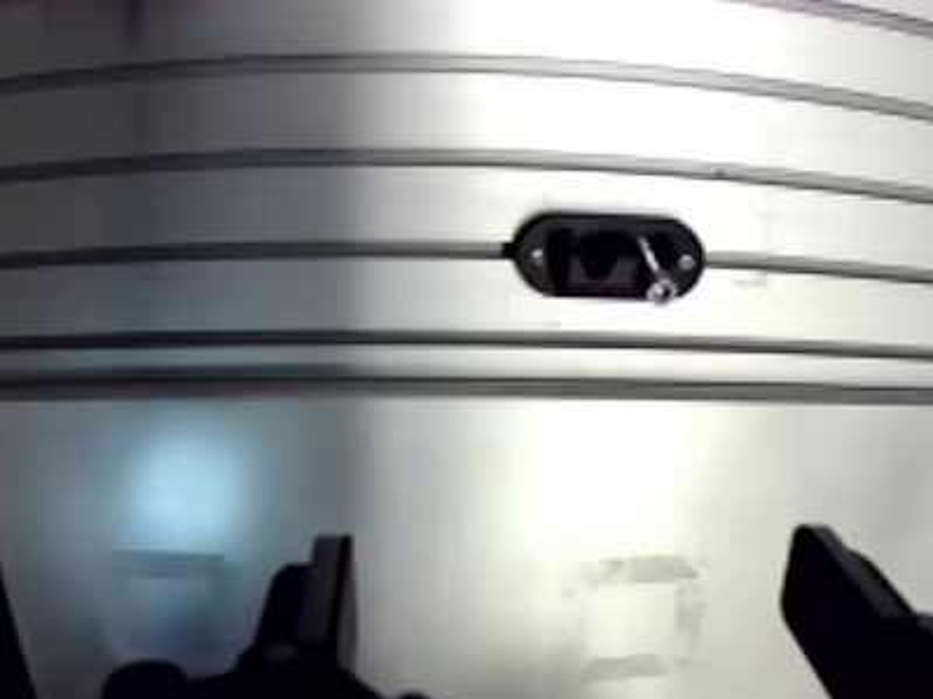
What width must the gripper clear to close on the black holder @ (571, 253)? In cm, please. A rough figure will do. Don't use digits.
five centimetres
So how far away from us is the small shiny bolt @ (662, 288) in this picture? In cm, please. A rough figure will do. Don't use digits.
forty-six centimetres
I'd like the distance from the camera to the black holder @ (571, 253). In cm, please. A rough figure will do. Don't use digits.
forty-six centimetres
